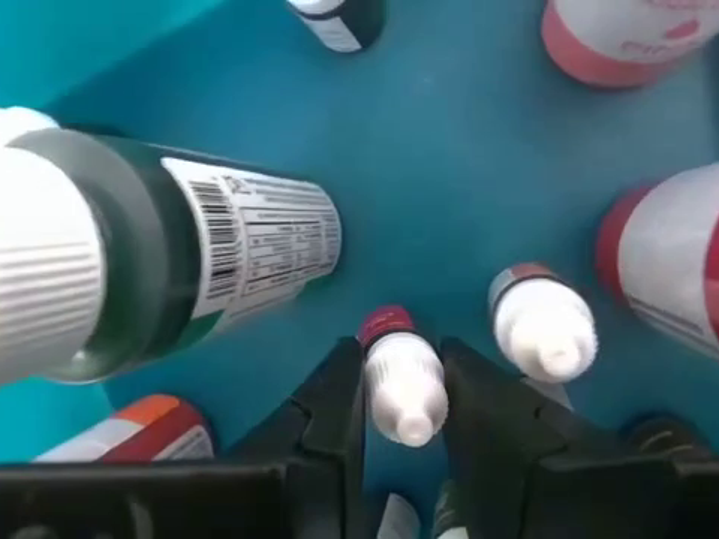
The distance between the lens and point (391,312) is 12.2 cm.
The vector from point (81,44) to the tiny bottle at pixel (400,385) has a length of 12.6 cm.
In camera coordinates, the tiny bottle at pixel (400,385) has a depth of 8.7 cm.
